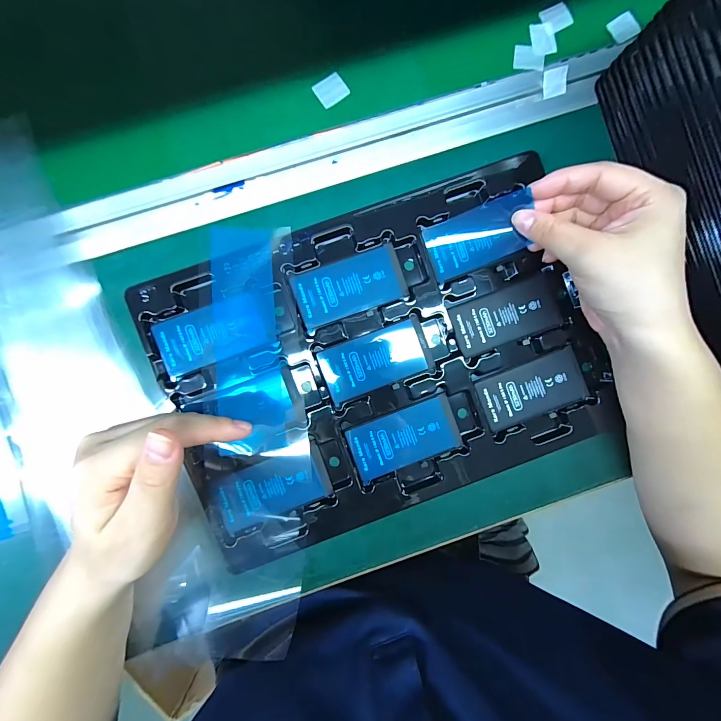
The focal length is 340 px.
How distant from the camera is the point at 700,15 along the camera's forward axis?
20.6 centimetres

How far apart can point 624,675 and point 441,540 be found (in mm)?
121

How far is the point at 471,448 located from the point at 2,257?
380 millimetres

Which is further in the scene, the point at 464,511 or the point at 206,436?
the point at 464,511

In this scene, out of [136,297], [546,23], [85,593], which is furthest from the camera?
[546,23]

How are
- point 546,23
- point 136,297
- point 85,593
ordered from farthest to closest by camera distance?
point 546,23 > point 136,297 > point 85,593

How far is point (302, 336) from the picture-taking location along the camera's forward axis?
0.845 ft

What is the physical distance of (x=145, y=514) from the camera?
0.164 metres

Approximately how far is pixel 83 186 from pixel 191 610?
0.342 meters

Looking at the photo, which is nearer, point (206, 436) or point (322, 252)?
point (206, 436)

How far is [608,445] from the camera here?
10.61 inches

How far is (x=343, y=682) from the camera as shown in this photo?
196mm

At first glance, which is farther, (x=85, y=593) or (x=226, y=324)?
(x=226, y=324)

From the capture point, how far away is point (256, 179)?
26.9cm

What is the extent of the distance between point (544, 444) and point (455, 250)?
16.7 cm

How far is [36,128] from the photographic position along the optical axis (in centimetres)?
25.5

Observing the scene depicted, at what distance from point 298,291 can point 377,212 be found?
0.088 meters

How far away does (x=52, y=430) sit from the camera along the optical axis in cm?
26.1

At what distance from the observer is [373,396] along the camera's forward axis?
0.264 m

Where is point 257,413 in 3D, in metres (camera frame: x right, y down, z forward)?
(-0.078, 0.041, 0.255)

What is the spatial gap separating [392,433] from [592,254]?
178 millimetres

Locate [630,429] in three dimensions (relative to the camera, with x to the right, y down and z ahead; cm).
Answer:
(20.6, 5.3, 25.7)

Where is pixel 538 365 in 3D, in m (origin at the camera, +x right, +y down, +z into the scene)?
(0.141, 0.004, 0.268)
